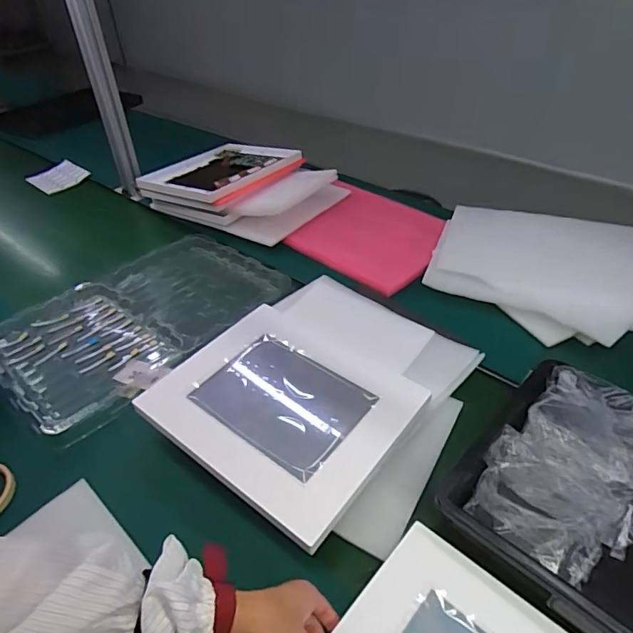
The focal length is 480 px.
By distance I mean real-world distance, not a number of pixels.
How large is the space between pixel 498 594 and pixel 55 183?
1373 millimetres

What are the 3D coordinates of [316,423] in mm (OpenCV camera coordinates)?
(0, 133, 598)

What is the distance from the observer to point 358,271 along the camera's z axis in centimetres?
92.6

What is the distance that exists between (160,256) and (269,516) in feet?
2.16

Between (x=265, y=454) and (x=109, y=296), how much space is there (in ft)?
1.60

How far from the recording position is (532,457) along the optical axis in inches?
21.87

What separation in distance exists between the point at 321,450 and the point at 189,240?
2.082 feet

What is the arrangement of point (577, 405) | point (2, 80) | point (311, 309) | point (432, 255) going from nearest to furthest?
point (577, 405) → point (311, 309) → point (432, 255) → point (2, 80)

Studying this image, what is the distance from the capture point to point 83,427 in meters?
0.67

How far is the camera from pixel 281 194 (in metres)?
1.06

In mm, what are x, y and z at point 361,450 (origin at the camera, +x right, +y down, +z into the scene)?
(53, 156, 561)

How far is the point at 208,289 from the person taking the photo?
925mm

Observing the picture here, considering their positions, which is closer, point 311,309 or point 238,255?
point 311,309

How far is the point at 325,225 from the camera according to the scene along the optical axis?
1015mm

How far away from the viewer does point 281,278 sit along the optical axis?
2.983ft

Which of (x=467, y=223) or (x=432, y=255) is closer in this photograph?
(x=432, y=255)

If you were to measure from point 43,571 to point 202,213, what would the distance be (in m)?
0.84

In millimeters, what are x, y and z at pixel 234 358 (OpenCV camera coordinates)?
(-116, 59, 679)

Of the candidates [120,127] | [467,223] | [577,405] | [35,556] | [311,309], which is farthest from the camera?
[120,127]

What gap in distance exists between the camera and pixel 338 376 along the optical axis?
65.5 cm

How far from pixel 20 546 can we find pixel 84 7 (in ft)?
3.47

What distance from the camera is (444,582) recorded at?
19.26 inches

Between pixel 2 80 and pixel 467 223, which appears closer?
pixel 467 223
